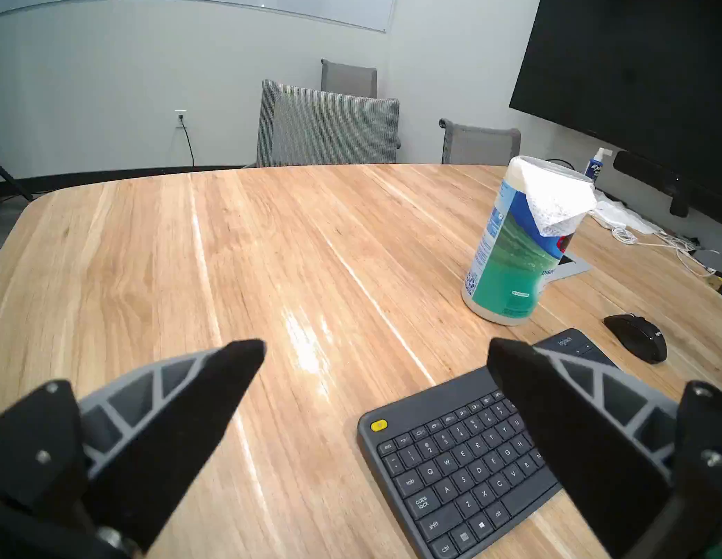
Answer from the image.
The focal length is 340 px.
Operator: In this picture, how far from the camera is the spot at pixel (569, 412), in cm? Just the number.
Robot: 7.2
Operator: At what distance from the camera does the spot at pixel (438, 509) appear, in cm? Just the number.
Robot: 24.5
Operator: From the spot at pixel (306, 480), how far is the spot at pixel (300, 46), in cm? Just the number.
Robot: 264.8
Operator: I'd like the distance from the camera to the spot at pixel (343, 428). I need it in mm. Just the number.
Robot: 308
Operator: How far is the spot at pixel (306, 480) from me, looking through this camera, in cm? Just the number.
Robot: 26.6
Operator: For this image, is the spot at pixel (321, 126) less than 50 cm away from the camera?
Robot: No
